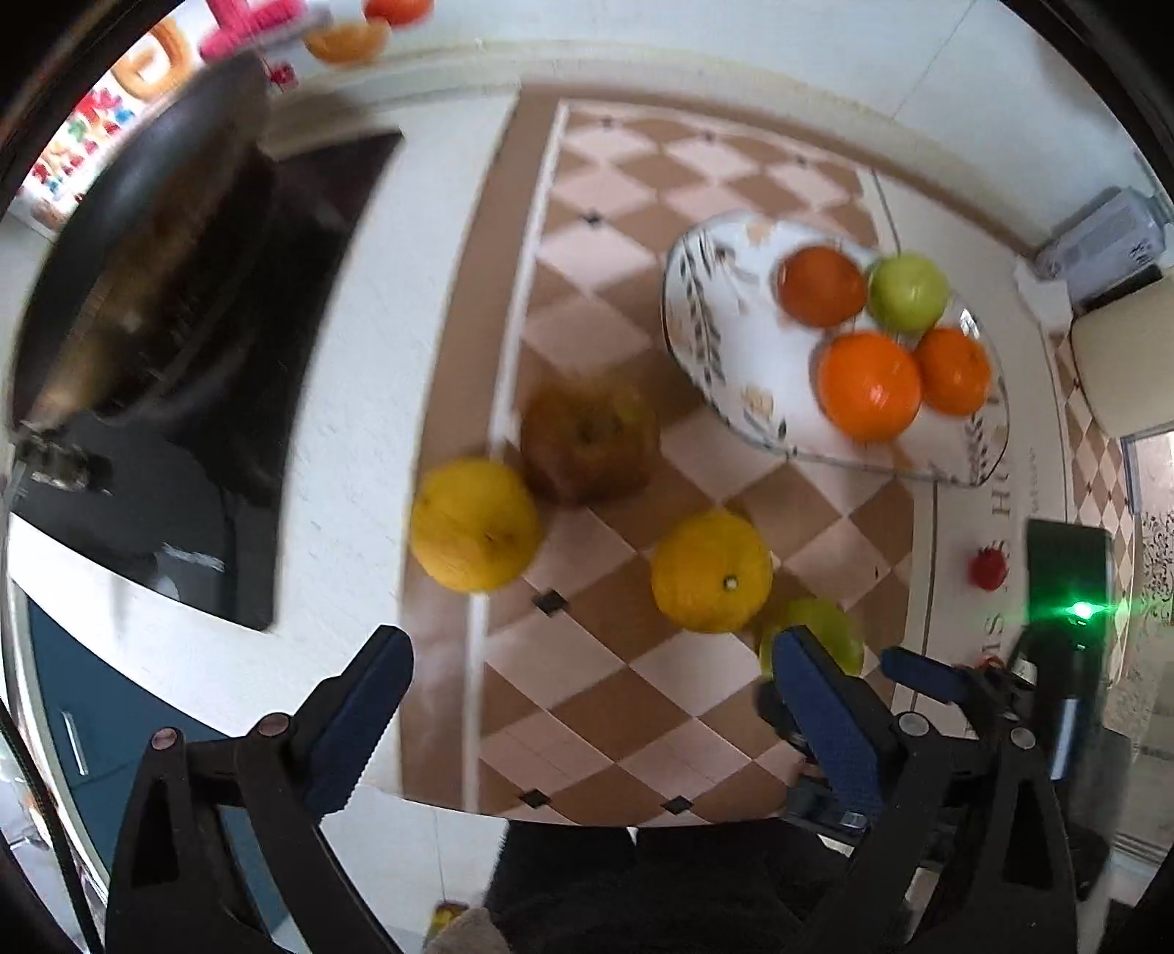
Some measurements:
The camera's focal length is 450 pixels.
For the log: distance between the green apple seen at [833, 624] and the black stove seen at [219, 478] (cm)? 38.5 cm
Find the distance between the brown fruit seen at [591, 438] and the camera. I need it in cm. 18.7 cm
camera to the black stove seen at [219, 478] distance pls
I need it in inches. 9.1 in
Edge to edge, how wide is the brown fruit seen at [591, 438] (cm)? 6.1 cm
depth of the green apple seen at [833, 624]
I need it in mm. 196 mm
